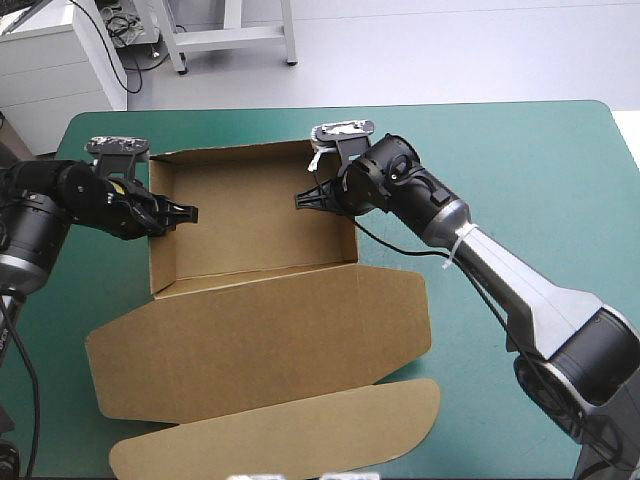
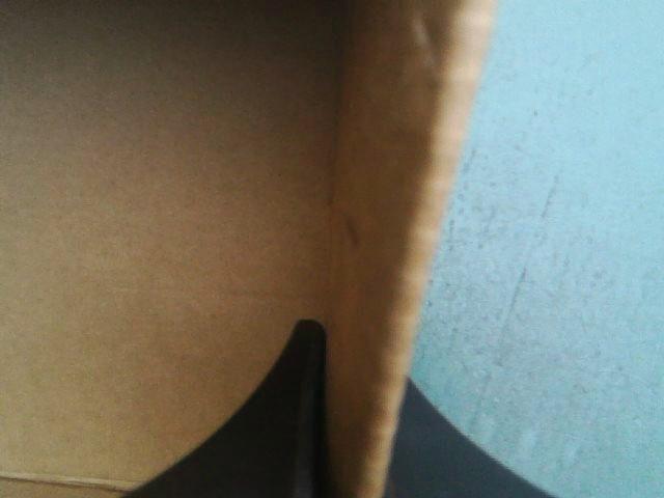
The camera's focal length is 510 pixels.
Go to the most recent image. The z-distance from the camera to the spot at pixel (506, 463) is 25.8 centimetres.
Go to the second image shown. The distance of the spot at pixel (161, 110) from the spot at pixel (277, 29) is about 4.6 centimetres.
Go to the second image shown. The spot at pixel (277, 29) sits 16.4 centimetres from the camera.
